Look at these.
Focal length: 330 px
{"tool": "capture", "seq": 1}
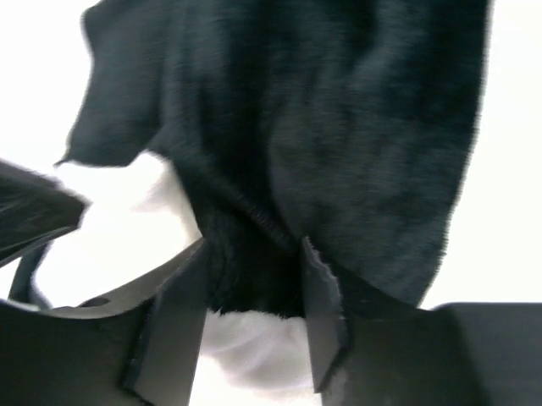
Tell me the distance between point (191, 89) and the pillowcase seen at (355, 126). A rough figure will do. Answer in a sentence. Going straight from point (191, 89) to the pillowcase seen at (355, 126) covers 6 centimeters.
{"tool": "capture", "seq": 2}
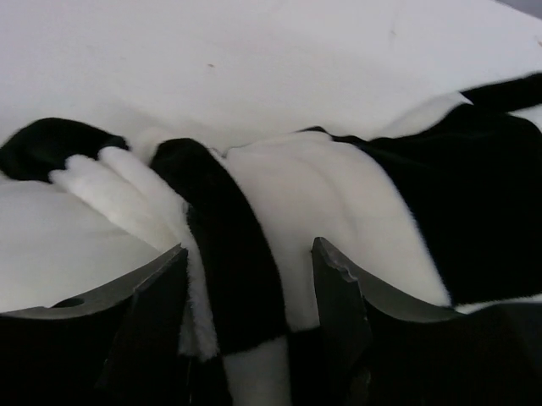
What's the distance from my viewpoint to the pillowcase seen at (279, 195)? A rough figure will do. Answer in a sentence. From the lens, the pillowcase seen at (279, 195) is about 17 centimeters away.
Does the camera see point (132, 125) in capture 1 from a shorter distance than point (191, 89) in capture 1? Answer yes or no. no
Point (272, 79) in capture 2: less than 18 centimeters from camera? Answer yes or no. no
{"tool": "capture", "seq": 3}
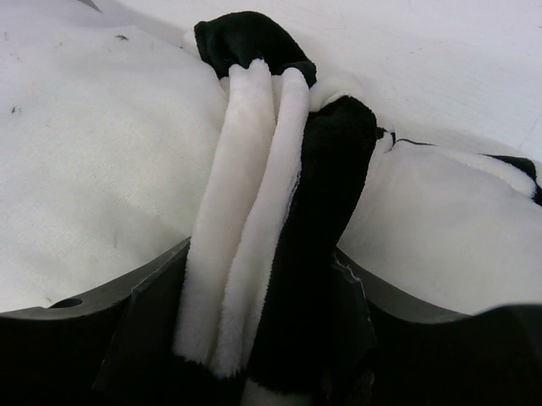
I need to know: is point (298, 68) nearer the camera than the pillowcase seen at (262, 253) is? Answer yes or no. no
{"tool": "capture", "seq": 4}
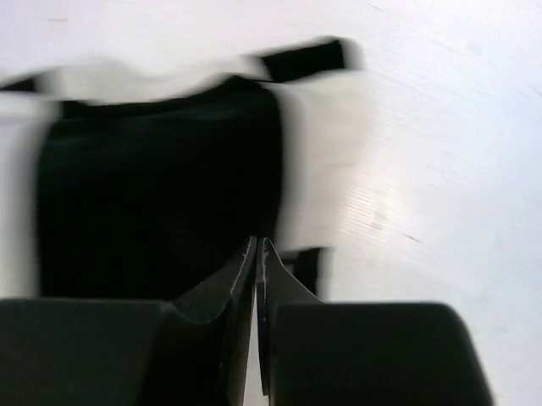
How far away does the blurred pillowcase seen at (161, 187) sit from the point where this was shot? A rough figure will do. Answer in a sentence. In camera coordinates, the blurred pillowcase seen at (161, 187) has a depth of 27 centimeters.
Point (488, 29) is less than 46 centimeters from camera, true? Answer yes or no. yes
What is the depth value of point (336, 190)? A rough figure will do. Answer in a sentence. Judging by eye, point (336, 190) is 28 centimeters from the camera.
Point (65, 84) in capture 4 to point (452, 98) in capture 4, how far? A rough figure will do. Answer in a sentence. Between point (65, 84) in capture 4 and point (452, 98) in capture 4, the distance is 33 centimeters.
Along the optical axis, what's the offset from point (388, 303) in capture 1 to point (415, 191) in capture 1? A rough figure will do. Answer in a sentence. Measured from the camera, point (415, 191) in capture 1 sits behind point (388, 303) in capture 1 by 4 centimeters.
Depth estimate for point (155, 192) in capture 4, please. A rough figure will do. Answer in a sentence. Relative to the camera, point (155, 192) in capture 4 sits at a depth of 27 centimeters.
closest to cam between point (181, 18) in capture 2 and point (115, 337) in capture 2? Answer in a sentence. Out of point (181, 18) in capture 2 and point (115, 337) in capture 2, closest to the camera is point (115, 337) in capture 2.
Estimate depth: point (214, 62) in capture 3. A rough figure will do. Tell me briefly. Point (214, 62) in capture 3 is at a depth of 19 centimeters.
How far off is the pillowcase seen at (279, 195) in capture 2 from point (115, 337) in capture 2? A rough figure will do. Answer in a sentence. The distance of point (115, 337) in capture 2 from the pillowcase seen at (279, 195) in capture 2 is about 11 centimeters.
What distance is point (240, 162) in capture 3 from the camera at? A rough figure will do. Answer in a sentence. The image puts point (240, 162) in capture 3 at a depth of 14 centimeters.
